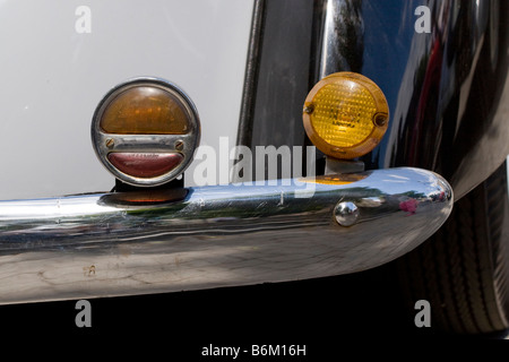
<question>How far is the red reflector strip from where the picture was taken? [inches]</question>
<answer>roughly 29.7 in</answer>
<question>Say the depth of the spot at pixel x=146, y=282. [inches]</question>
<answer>roughly 30.5 in</answer>
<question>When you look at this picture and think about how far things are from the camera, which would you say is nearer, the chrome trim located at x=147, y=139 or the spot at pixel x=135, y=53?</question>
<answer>the chrome trim located at x=147, y=139</answer>
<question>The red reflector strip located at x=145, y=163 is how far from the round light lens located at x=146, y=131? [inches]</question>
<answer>roughly 1.0 in</answer>
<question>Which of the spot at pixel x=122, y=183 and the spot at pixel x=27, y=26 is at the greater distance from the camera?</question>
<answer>the spot at pixel x=27, y=26</answer>
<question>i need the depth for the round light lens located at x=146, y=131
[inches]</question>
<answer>roughly 29.6 in</answer>
